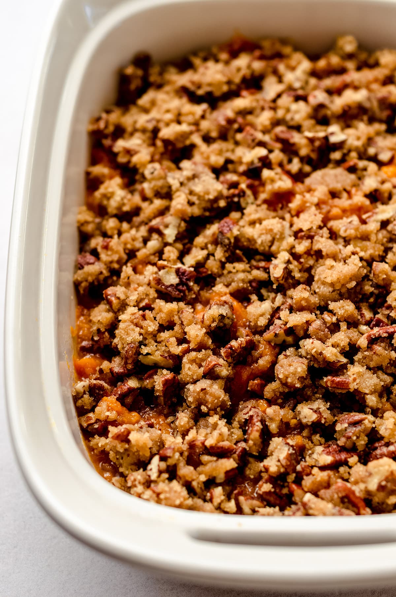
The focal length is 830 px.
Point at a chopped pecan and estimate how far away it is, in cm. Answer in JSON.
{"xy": [345, 493], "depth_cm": 26.3}
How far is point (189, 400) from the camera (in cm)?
28.8
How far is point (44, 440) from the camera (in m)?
0.265
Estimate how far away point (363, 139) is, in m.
0.345
